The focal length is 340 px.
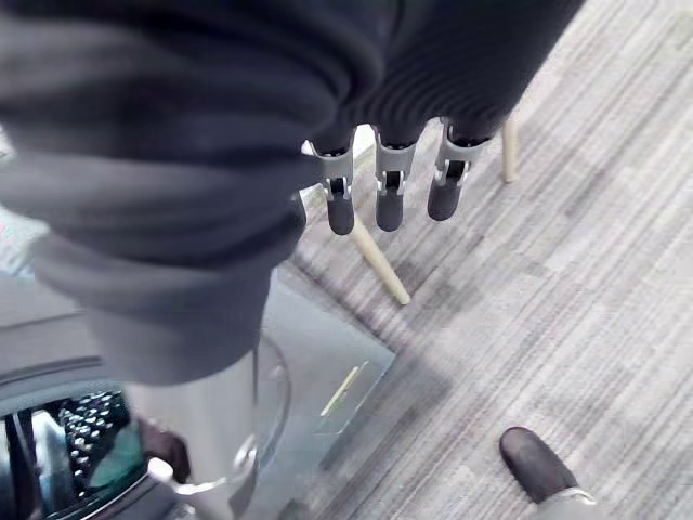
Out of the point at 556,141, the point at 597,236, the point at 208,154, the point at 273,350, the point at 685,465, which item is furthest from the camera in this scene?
the point at 556,141

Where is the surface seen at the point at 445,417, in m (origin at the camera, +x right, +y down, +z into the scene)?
(0.192, 0.235, 0.571)

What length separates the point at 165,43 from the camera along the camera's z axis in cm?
4.1

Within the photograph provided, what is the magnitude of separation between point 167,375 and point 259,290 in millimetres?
23

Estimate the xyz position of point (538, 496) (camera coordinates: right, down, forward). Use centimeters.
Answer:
(28.3, 29.9, 46.5)

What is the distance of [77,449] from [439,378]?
54.9 cm

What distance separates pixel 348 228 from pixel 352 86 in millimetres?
121

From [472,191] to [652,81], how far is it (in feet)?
1.252

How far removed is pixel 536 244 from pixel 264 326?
530mm

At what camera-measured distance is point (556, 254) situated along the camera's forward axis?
59.6 centimetres

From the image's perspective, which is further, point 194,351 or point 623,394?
point 623,394

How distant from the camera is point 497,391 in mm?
558

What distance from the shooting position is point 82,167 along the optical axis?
1.84 inches

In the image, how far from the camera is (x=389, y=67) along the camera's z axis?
7.0cm

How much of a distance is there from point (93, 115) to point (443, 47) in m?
0.061

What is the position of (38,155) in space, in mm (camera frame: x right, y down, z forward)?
(-41, -17, 47)

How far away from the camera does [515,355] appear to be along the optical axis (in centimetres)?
56.6

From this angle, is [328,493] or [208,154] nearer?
[208,154]

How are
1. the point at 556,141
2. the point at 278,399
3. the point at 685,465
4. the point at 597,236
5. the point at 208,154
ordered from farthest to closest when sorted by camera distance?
the point at 556,141 → the point at 597,236 → the point at 685,465 → the point at 278,399 → the point at 208,154

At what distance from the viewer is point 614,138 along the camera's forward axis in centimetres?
62.8

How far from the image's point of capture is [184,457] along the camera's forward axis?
0.076m

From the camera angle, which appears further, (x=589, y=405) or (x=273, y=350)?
(x=589, y=405)

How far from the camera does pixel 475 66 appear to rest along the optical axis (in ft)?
0.237
